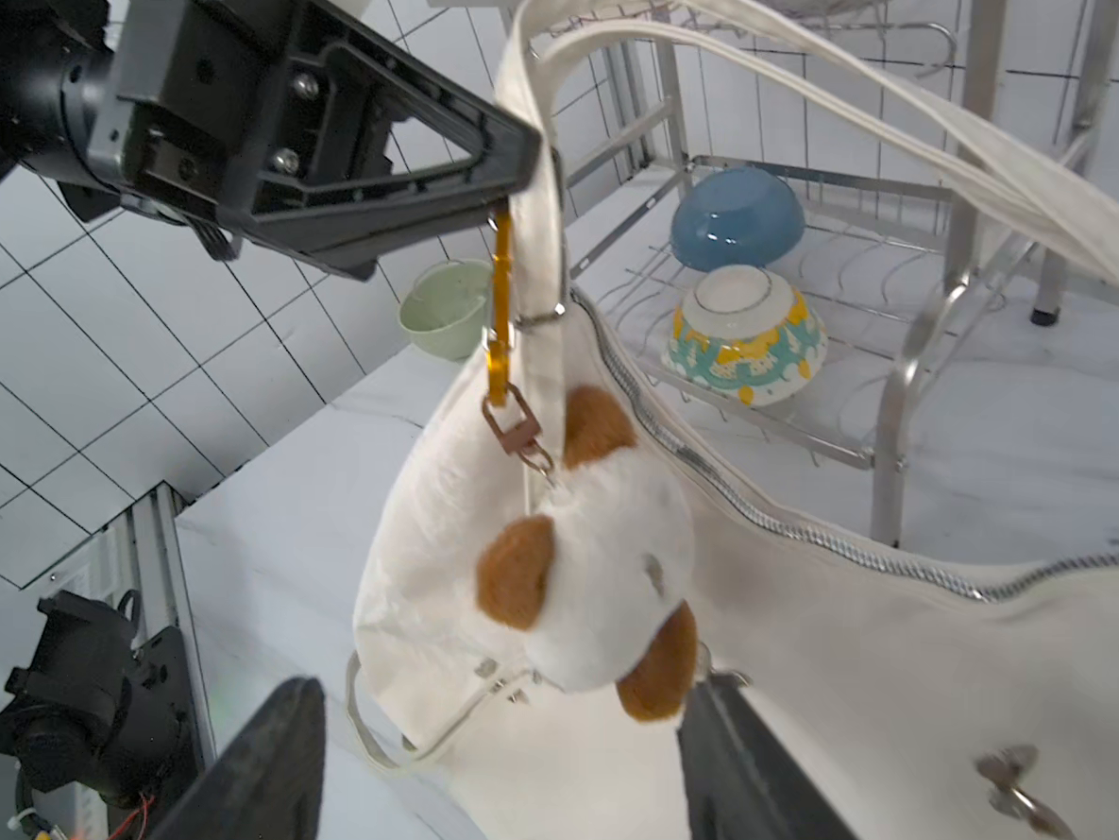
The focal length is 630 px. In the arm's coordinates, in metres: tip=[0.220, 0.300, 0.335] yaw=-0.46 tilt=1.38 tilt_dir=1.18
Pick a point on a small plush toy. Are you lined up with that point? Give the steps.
Small plush toy: pixel (587, 570)
Where the gripper would land, going straight down: below the image
Gap right in the image: about 0.004 m
Gap up in the image: about 0.058 m
Image right, in the arm's axes = (cos(yaw), sin(yaw)) = (cos(-0.46), sin(-0.46)) = (0.896, -0.444)
Image up, in the arm's axes = (-sin(yaw), cos(yaw)) = (0.444, 0.896)
Move = gap right * image right + gap up * image up = 0.004 * (0.896, -0.444) + 0.058 * (0.444, 0.896) = (0.029, 0.050) m
Target = tip + move = (0.220, 0.300) + (0.029, 0.050) = (0.249, 0.350) m
Length of the move = sqrt(0.029^2 + 0.050^2) = 0.058 m
Lined up (within 0.02 m)? 0.058 >= 0.02, so no
